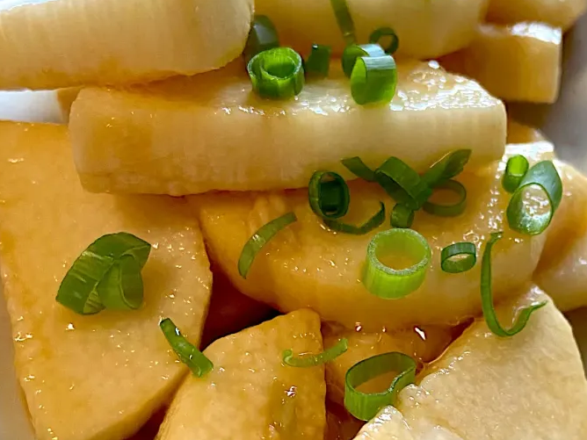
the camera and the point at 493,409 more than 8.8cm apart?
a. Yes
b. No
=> a
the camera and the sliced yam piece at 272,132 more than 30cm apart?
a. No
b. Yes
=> a
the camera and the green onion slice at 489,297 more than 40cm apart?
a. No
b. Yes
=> a
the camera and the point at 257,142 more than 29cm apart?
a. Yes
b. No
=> b
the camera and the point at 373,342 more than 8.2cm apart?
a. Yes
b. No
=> a
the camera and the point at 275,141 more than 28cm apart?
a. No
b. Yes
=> a
